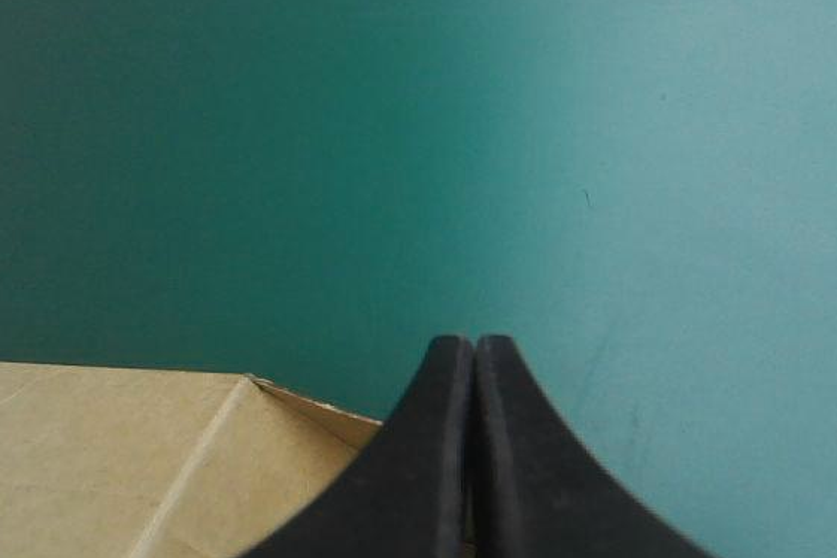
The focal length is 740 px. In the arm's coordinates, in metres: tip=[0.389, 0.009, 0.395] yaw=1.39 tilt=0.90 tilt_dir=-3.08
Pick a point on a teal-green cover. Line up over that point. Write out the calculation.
Teal-green cover: at (655, 166)
Where the gripper would land: (634, 540)
Error right in the picture ≈ 0.034 m
Error up in the picture ≈ 0.221 m
Picture right, in the arm's axes = (cos(yaw), sin(yaw)) = (cos(1.39), sin(1.39)) = (0.180, 0.984)
Picture up, in the arm's axes = (-sin(yaw), cos(yaw)) = (-0.984, 0.180)
Move = error right × picture right + error up × picture up = 0.034 × (0.180, 0.984) + 0.221 × (-0.984, 0.180) = (-0.211, 0.073) m
New position = tip + move = (0.389, 0.009) + (-0.211, 0.073) = (0.178, 0.082) m
Length of the move = √((-0.211)² + 0.073²) = 0.223 m
Lined up before the move (within 0.02 m)? 0.223 ≥ 0.02, so no
